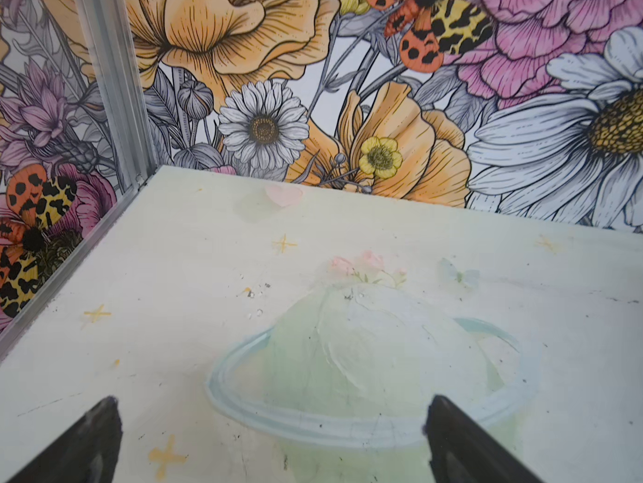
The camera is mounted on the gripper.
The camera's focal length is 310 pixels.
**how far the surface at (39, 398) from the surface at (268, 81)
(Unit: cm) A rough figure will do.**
About 39 cm.

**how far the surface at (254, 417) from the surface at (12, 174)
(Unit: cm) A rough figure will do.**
About 32 cm.

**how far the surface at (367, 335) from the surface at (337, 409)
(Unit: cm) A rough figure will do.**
About 7 cm.

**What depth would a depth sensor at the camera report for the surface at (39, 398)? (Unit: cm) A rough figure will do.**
About 21 cm.

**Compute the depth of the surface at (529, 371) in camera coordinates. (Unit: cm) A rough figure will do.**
About 30 cm.

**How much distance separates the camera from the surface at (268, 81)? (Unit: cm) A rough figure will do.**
About 41 cm.

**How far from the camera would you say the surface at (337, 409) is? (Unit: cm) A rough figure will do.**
About 24 cm.

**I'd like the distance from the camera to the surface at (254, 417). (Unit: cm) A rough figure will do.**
About 23 cm.

